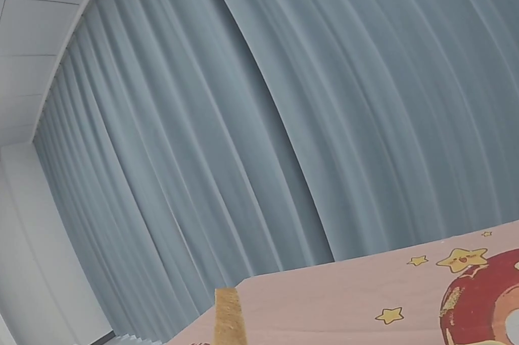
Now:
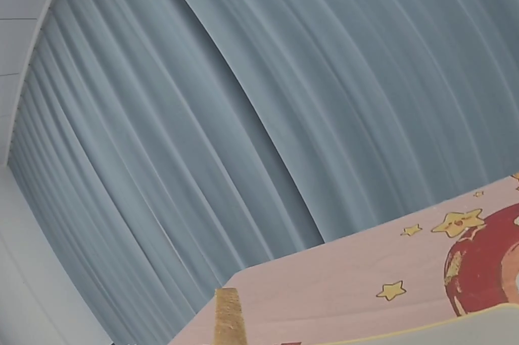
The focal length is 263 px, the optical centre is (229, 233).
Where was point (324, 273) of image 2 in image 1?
[329, 290]
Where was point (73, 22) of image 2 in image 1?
[114, 12]
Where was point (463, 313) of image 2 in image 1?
[452, 344]
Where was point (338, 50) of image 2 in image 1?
[370, 74]
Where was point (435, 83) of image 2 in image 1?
[461, 118]
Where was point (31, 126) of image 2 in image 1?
[61, 109]
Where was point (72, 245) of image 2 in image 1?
[86, 229]
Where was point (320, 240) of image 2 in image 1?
[330, 258]
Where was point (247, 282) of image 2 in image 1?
[254, 290]
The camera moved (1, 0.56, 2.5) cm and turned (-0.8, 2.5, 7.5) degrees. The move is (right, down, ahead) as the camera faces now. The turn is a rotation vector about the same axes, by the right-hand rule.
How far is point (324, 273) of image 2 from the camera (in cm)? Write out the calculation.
Match in image 1: (329, 290)
Lens distortion: too large to triangulate
Estimated depth ~ 43.4 cm
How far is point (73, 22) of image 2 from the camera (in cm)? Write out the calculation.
Match in image 1: (114, 12)
Lens distortion: too large to triangulate
Estimated depth ~ 125.2 cm
